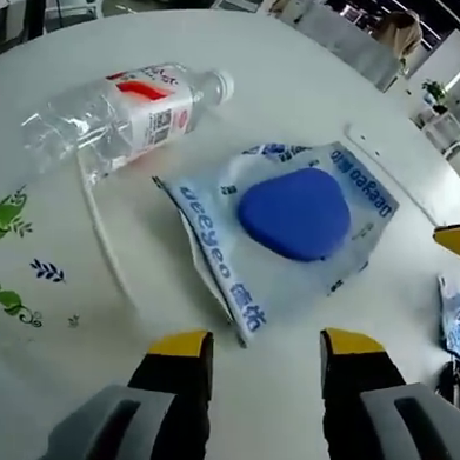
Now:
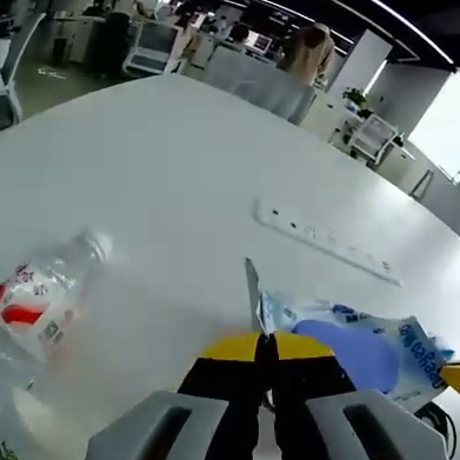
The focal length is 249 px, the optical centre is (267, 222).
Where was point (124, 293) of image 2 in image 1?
[229, 138]
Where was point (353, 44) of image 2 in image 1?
[440, 40]
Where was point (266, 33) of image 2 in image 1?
[357, 7]
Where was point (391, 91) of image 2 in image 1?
out of view
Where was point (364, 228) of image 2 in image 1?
[431, 189]
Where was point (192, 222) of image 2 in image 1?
[295, 115]
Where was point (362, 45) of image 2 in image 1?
[449, 44]
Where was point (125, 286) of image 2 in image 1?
[231, 134]
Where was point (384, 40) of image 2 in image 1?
out of view
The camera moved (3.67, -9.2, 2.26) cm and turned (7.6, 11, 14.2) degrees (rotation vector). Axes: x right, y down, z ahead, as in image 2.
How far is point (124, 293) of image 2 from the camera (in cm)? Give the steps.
Match in image 1: (229, 138)
Lens distortion: too large to triangulate
Depth by eye ≈ 18.2 cm
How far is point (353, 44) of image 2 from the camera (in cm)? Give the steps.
Match in image 1: (440, 40)
Lens distortion: too large to triangulate
Depth by eye ≈ 426.6 cm
